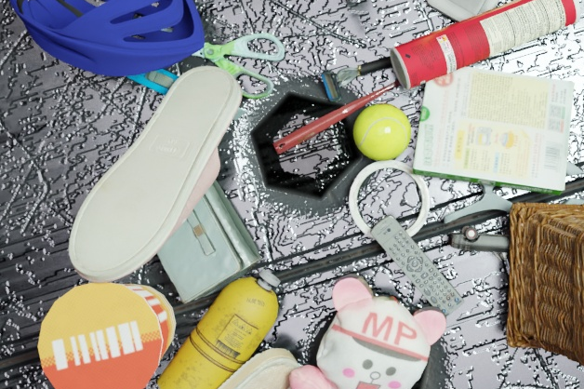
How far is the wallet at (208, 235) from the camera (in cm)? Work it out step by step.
Edges: (163, 267), (243, 220)
Physical span ≈ 10.5 cm
Span in pixels = sqrt((243 - 163)^2 + (267 - 220)^2) = 93 px
Focal length ≈ 850 px
Distance from the camera = focal length * physical span / span in pixels = 850 * 10.5 / 93 = 96.0 cm
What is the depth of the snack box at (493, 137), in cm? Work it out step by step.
Edges: (419, 117), (569, 138)
Physical span ≈ 17.1 cm
Span in pixels = sqrt((569 - 419)^2 + (138 - 117)^2) = 151 px
Distance from the camera = focal length * physical span / span in pixels = 850 * 17.1 / 151 = 96.3 cm
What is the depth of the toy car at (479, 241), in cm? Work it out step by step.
Edges: (448, 237), (509, 240)
Physical span ≈ 6.9 cm
Span in pixels = sqrt((509 - 448)^2 + (240 - 237)^2) = 61 px
Distance from the camera = focal length * physical span / span in pixels = 850 * 6.9 / 61 = 96.1 cm
